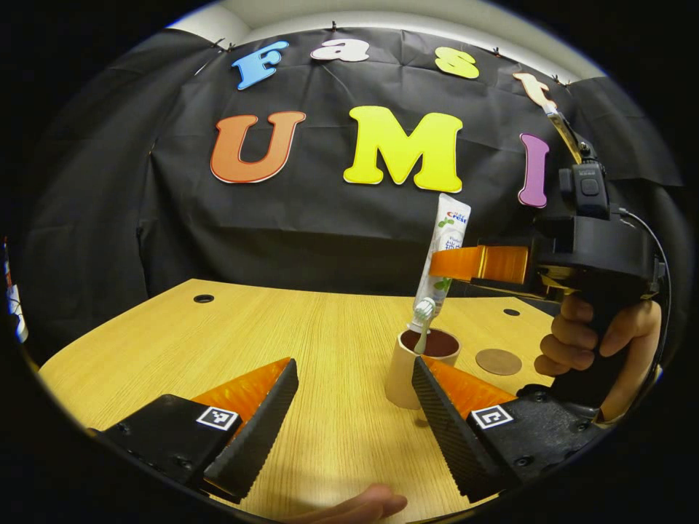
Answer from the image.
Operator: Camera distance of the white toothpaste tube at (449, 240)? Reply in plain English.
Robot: As far as I can tell, the white toothpaste tube at (449, 240) is 0.204 meters from the camera.
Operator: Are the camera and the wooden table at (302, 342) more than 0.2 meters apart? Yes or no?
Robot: yes
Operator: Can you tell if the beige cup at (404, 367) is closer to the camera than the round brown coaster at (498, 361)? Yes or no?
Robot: yes
